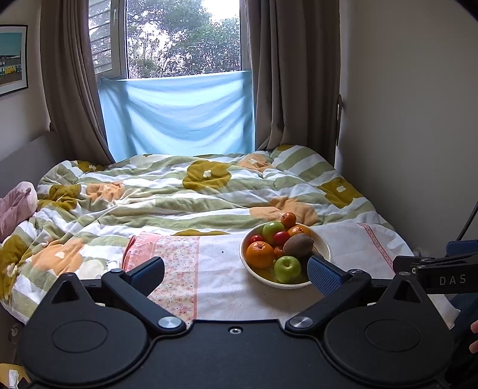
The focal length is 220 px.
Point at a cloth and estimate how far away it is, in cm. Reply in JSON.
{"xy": [294, 38], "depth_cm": 104.5}
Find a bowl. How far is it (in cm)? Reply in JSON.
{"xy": [321, 246], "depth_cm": 47.7}
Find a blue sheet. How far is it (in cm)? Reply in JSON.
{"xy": [203, 114], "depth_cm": 152.3}
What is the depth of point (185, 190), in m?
1.08
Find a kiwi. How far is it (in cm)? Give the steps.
Location: (299, 245)
Opposite edges: (283, 249), (313, 241)
Span in the image = sqrt((313 - 283)^2 + (249 - 241)^2) = 31 px
Real span: about 6.2 cm
Distance = focal length * real span / span in the image = 220 * 6.2 / 31 = 44.0 cm
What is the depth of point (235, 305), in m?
0.38
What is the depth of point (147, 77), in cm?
134.6
